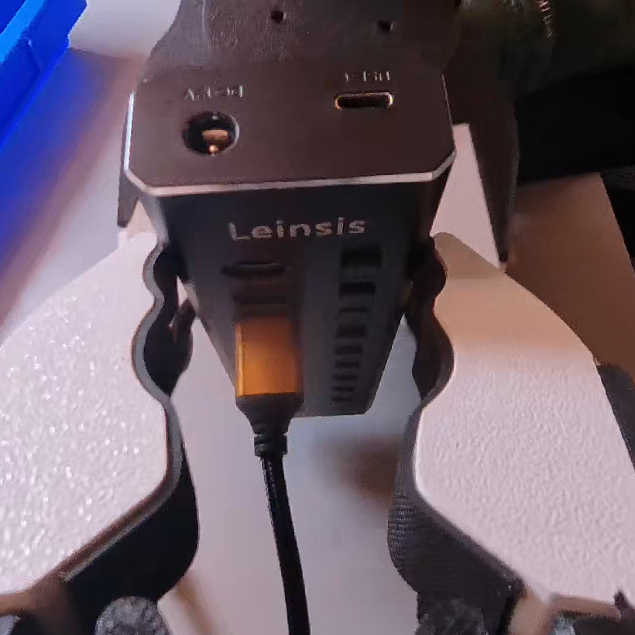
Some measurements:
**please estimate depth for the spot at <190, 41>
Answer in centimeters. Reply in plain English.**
From the viewpoint of this photo, the spot at <190, 41> is 17.1 cm away.

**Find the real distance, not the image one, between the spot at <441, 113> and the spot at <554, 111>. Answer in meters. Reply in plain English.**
The vector from the spot at <441, 113> to the spot at <554, 111> has a length of 0.259 m.

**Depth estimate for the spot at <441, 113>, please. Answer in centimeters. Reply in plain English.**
In this image, the depth of the spot at <441, 113> is roughly 10.1 cm.

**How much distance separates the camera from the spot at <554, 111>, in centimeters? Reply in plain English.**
Seen from the camera, the spot at <554, 111> lies at a depth of 32.6 cm.

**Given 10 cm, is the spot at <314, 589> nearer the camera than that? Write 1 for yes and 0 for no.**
0

